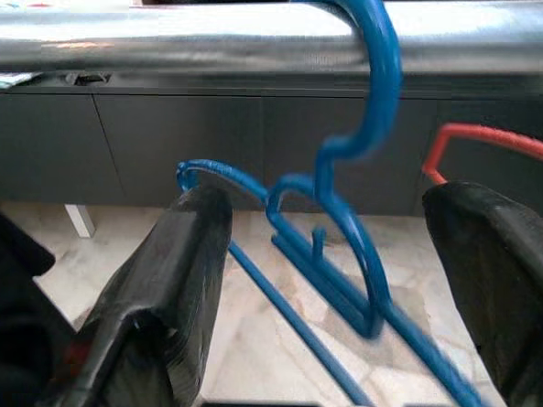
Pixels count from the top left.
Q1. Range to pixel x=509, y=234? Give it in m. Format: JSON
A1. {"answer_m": 0.066}

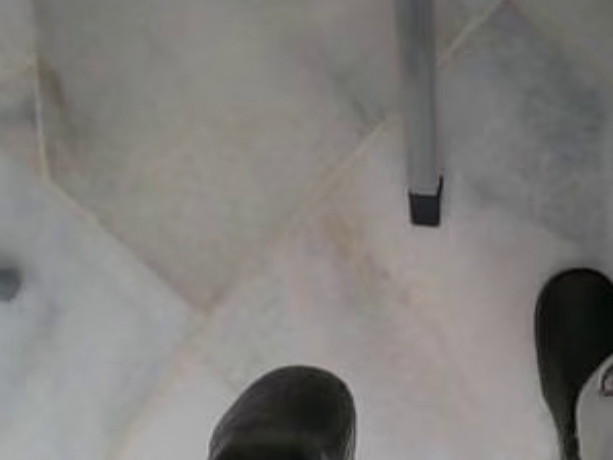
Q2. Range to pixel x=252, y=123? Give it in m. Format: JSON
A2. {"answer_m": 0.659}

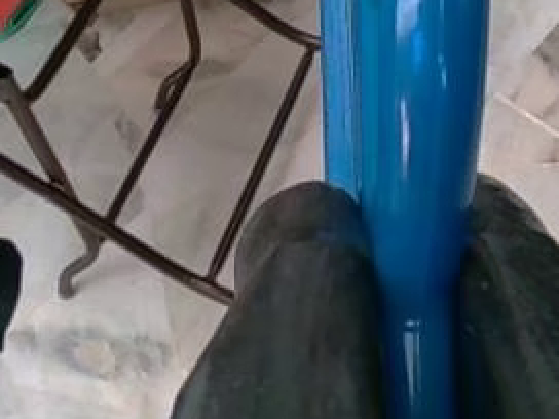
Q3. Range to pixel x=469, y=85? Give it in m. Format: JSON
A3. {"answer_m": 0.071}

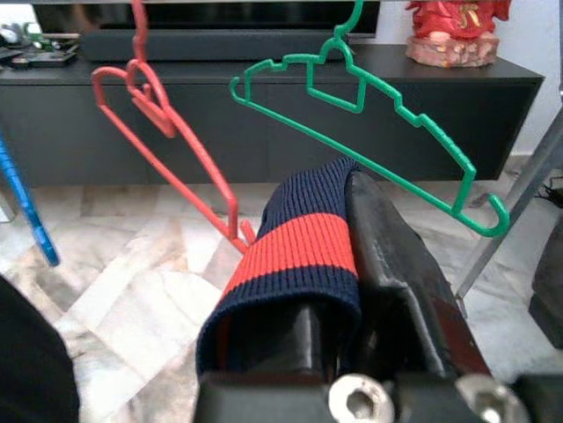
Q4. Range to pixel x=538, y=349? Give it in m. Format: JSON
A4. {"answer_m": 0.909}

